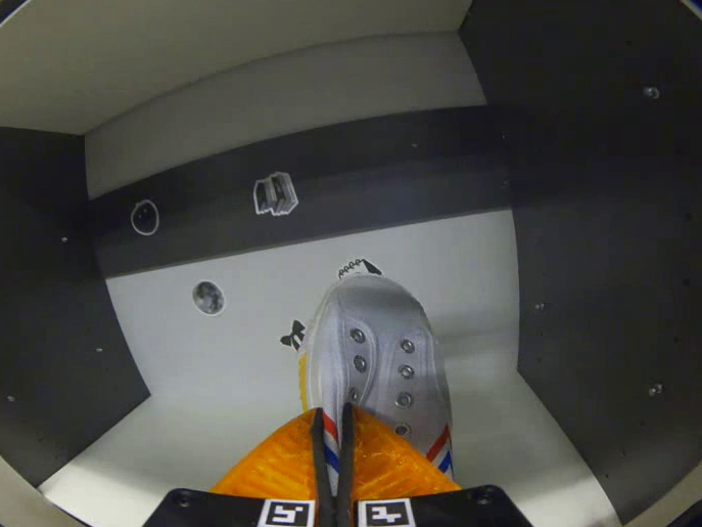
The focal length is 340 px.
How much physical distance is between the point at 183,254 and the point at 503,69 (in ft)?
1.21

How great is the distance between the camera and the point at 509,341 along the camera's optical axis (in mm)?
322

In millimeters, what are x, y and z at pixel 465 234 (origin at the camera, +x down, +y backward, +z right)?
(-31, -299, 110)

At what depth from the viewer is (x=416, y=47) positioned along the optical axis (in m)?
0.26

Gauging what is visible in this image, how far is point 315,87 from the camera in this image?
27.3 cm

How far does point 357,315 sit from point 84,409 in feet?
1.16

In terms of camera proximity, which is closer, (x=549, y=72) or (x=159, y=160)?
(x=549, y=72)

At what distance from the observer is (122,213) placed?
12.14 inches

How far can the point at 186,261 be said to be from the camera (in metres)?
0.32

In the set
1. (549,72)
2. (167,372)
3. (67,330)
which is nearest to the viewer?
(549,72)

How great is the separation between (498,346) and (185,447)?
0.36 m

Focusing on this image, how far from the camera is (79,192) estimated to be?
0.29m

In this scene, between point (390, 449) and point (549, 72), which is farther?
point (549, 72)

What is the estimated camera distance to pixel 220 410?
0.34 meters

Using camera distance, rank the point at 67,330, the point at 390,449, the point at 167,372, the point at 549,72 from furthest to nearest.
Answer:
the point at 167,372
the point at 67,330
the point at 549,72
the point at 390,449

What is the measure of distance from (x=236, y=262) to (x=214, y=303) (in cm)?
6.0

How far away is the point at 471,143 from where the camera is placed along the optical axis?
0.913ft

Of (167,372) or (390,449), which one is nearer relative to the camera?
(390,449)

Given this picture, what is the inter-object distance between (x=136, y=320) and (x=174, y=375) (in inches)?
3.63

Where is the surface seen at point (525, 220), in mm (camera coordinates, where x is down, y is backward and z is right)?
(-45, -267, 161)

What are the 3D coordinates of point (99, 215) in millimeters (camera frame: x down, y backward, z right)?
(-70, -310, -307)

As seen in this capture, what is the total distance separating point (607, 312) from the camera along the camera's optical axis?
0.509 feet

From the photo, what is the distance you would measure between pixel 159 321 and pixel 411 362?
315mm
